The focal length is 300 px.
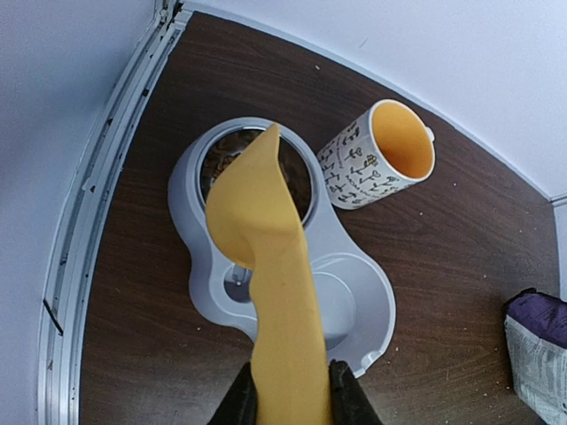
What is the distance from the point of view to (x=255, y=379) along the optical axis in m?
0.079

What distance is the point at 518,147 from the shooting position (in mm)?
564

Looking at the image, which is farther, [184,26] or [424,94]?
[424,94]

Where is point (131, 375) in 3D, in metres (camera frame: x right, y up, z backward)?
(-0.153, -0.148, -0.232)

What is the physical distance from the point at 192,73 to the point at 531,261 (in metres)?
0.804

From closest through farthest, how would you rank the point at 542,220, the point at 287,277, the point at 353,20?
the point at 287,277, the point at 353,20, the point at 542,220

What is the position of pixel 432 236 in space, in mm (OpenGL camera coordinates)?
(217, -24, -423)

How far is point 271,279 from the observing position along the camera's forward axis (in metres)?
0.104

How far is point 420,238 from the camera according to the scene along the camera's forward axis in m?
0.410

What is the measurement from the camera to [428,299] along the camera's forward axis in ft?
1.289

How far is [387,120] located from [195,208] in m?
0.208

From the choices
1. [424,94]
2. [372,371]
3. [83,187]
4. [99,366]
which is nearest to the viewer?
[99,366]

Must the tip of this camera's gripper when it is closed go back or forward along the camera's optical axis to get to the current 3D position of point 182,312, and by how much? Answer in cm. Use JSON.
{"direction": "forward", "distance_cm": 17.4}

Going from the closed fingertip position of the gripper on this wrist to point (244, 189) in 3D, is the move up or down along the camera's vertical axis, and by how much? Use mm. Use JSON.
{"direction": "up", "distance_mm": 67}

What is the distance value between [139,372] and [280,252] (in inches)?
9.07

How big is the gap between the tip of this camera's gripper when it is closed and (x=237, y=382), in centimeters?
2.4

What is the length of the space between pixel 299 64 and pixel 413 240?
304 millimetres

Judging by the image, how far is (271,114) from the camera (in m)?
0.355

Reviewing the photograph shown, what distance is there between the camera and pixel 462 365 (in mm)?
400

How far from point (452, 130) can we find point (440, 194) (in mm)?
166

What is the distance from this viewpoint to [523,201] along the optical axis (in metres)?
0.605

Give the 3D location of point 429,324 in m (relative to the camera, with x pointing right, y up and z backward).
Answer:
(0.200, -0.150, -0.386)

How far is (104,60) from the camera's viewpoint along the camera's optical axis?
24.6 centimetres

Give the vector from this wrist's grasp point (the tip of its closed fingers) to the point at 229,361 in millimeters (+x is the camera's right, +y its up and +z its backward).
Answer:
(-64, -88, -180)

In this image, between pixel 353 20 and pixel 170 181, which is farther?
pixel 353 20

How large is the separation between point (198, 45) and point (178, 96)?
9.3 centimetres
